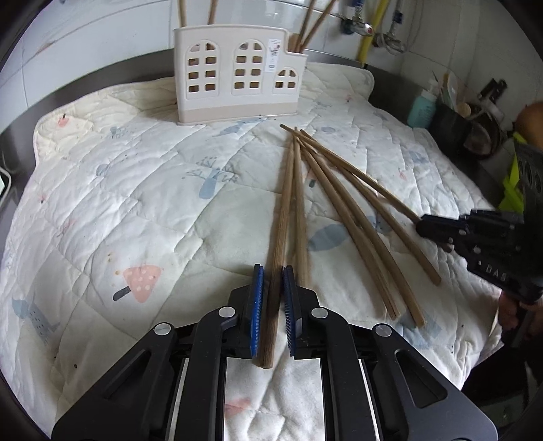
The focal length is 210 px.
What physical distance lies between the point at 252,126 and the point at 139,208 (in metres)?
0.184

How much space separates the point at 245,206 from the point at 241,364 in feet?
0.370

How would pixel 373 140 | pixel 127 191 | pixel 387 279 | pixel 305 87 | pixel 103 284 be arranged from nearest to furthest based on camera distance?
pixel 103 284 → pixel 387 279 → pixel 127 191 → pixel 373 140 → pixel 305 87

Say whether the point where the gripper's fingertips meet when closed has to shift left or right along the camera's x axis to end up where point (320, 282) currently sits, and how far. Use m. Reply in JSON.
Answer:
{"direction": "right", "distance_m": 0.030}

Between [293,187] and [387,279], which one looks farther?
[293,187]

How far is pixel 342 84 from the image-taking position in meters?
0.409

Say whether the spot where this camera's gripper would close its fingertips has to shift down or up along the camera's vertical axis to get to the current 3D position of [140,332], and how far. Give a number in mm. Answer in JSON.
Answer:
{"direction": "down", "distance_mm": 30}

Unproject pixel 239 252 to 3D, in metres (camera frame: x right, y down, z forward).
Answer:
(-0.022, 0.021, 0.135)

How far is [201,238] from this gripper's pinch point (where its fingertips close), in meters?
0.054

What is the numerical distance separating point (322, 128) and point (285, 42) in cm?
14.3

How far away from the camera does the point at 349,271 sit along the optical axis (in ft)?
0.437

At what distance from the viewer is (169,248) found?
12.9 centimetres

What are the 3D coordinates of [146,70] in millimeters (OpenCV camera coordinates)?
(-216, -253, 238)

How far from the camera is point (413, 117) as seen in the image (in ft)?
1.388

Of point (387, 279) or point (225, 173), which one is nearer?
point (387, 279)

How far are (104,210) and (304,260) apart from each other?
17.5 centimetres

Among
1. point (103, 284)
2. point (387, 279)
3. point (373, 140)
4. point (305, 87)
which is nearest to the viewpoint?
point (103, 284)

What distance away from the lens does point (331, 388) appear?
0.140 feet

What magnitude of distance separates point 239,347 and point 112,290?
10.0cm

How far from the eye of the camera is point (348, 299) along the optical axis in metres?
0.120

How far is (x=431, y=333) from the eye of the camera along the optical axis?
101 millimetres

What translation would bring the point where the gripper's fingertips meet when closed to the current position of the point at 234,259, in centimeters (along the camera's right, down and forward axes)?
(-2.5, -0.9, 0.1)

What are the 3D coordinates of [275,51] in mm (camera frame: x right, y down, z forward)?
(2, -228, 216)

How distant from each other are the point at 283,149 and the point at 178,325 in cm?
20.0

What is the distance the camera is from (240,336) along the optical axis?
68mm

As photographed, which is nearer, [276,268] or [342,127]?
[276,268]

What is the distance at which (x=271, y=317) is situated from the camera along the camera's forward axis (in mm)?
107
